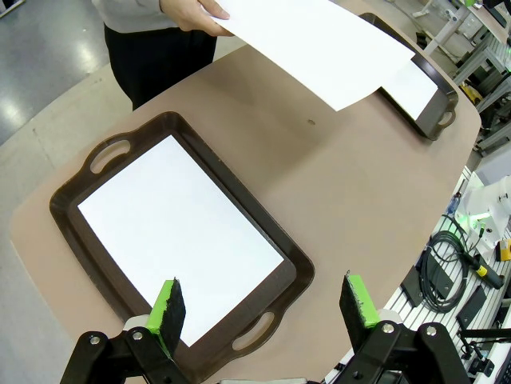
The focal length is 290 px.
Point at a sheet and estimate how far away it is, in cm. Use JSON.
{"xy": [162, 219], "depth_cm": 45.5}
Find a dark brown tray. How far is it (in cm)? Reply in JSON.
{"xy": [200, 360], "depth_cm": 40.0}
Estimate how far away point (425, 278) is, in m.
0.656
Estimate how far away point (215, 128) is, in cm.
52.8
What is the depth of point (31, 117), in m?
1.318
